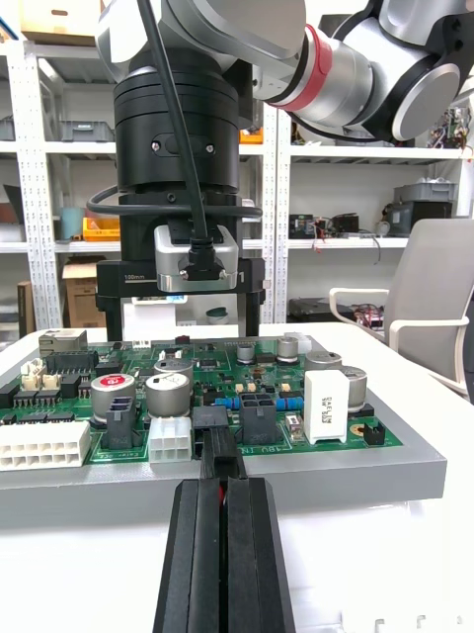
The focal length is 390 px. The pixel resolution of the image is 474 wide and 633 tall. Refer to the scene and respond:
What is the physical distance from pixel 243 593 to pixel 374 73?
439 mm

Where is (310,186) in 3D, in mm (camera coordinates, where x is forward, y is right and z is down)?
(2751, 546, -915)

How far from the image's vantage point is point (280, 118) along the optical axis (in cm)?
220.3

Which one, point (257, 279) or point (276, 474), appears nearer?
point (276, 474)

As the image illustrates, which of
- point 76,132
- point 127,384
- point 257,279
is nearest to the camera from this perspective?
point 127,384

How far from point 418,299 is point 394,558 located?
1.345 m

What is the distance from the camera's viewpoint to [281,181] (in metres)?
2.240

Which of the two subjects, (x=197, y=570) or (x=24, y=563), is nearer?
(x=197, y=570)

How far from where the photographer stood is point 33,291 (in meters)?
2.252

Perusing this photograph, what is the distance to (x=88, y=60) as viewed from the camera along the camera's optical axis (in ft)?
6.927

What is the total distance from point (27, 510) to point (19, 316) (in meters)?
2.430

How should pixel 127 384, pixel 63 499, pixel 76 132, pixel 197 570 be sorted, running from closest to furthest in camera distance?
pixel 197 570 → pixel 63 499 → pixel 127 384 → pixel 76 132

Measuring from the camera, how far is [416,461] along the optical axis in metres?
0.128

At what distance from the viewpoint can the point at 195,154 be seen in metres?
0.243

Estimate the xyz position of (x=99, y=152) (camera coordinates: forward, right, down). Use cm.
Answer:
(218.7, -76.3, -92.1)

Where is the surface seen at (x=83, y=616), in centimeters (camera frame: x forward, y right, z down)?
(12.7, -5.0, 10.0)

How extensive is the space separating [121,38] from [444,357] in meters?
1.200

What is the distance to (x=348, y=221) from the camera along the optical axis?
2702 millimetres

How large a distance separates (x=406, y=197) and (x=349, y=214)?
382mm

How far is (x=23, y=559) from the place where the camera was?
0.408 ft

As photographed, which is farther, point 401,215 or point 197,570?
point 401,215

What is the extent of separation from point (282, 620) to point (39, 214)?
2.454m

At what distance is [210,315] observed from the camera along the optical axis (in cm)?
272.1
